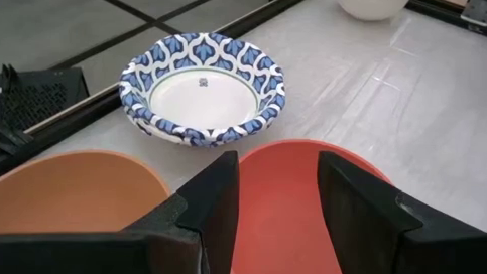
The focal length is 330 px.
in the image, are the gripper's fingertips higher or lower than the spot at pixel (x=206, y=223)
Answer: Higher.
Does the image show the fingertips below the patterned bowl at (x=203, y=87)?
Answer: Yes.
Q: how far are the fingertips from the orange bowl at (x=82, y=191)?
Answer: About 21.6 cm.
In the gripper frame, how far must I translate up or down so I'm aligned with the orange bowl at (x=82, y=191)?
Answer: 9.7 cm down.
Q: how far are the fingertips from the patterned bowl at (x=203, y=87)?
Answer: About 31.8 cm.
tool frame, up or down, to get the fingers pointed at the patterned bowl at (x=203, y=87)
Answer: Down.
